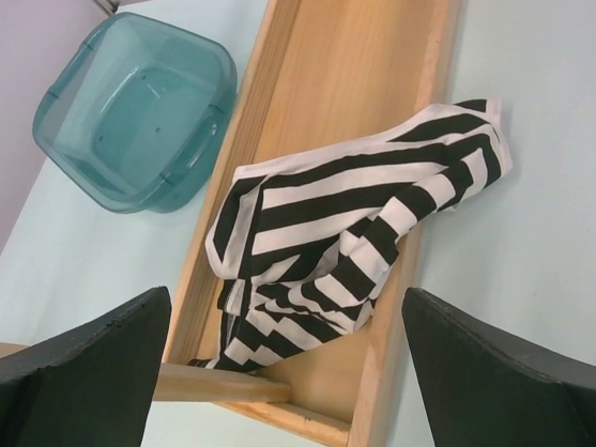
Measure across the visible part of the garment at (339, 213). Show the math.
Real span ≈ 15.4 cm
Opposite edges: (318, 148), (371, 313)
Apparent span = √((371 - 318)² + (313 - 148)²) = 173 px
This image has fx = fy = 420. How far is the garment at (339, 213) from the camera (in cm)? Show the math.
Distance from the camera = focal length · real span / apparent span = 420 · 15.4 / 173 = 37.4 cm
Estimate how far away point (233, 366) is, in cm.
40.4
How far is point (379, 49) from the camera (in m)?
0.50
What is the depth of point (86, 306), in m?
0.59
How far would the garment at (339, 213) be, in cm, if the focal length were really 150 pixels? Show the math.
Distance from the camera = focal length · real span / apparent span = 150 · 15.4 / 173 = 13.4 cm
